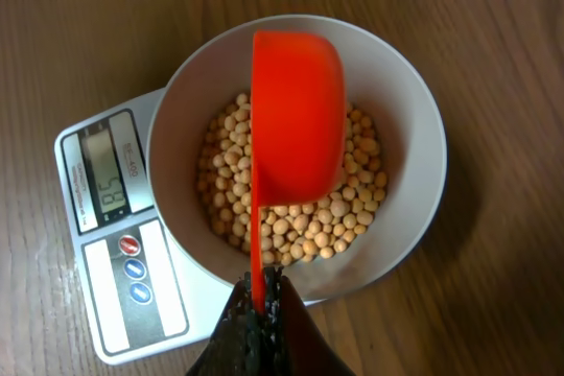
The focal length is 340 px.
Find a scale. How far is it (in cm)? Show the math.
Pixel: (156, 299)
Edge pixels: (94, 116), (172, 348)
Size in pixels = sqrt((172 - 94)^2 + (348 - 116)^2) = 245 px
Physical size: about 15.2 cm
Distance = focal length * physical size / size in pixels = 340 * 15.2 / 245 = 21.1 cm
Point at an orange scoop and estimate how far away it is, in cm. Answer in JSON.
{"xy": [297, 110], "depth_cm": 10.4}
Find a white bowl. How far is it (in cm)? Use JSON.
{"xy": [388, 90], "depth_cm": 14.8}
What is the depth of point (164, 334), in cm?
18.9
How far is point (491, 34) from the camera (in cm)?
22.5
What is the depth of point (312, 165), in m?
0.11
